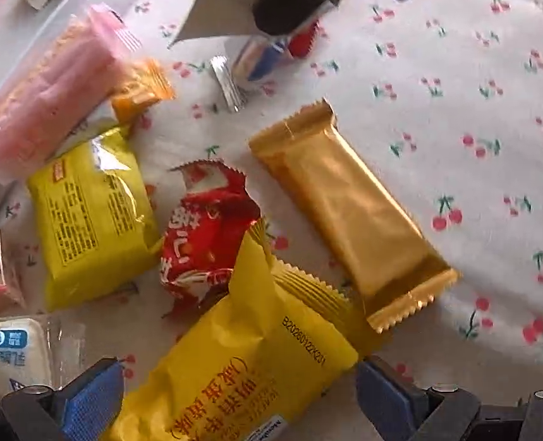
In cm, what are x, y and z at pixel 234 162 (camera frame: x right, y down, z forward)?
(-1.7, -2.7, 22.0)

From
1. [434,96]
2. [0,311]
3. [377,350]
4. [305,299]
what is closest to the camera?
[305,299]

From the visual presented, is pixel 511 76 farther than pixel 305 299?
Yes

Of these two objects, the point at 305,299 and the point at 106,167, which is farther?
the point at 106,167

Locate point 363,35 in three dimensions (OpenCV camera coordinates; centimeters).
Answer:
(5.2, -10.3, 24.5)

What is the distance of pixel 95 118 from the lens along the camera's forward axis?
22.0 centimetres

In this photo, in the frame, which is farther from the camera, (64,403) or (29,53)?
(29,53)

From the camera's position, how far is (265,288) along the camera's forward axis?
0.147 meters

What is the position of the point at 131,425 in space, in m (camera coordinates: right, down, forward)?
(-0.045, 0.067, 0.139)

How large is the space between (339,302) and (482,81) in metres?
0.148

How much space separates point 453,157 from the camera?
207 millimetres

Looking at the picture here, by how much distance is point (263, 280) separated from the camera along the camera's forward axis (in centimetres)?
14.8

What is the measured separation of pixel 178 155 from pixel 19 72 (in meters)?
0.098

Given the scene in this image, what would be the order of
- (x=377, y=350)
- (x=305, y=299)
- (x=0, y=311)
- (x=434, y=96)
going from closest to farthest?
(x=305, y=299), (x=377, y=350), (x=0, y=311), (x=434, y=96)

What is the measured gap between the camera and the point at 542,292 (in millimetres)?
176

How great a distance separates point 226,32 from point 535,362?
0.182 metres

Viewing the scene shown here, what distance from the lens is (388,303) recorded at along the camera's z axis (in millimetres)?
171

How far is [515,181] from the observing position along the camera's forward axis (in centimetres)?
19.7

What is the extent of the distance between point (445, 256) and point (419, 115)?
2.83 inches

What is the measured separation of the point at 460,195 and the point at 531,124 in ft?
0.200

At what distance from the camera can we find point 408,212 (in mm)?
199

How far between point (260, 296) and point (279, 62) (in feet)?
0.475

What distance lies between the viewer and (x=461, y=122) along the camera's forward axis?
0.214 meters
